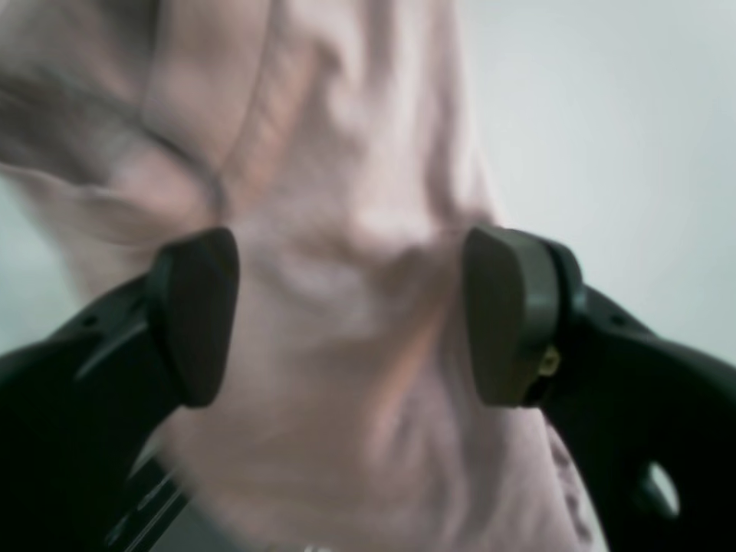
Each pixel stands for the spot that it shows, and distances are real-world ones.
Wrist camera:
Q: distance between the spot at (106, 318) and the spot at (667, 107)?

Roughly 0.139 metres

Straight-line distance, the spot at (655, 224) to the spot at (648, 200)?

Roughly 0.007 metres

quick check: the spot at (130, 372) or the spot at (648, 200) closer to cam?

The spot at (130, 372)

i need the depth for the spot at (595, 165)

Roughly 0.120 metres

